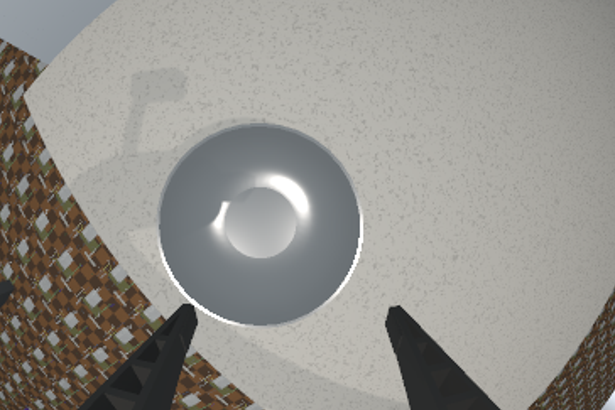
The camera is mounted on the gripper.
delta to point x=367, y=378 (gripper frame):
right by 9.4 cm, down by 24.9 cm, forward by 13.4 cm
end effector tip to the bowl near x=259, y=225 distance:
19.5 cm
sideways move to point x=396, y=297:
right by 12.0 cm
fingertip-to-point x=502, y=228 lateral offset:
right by 28.2 cm
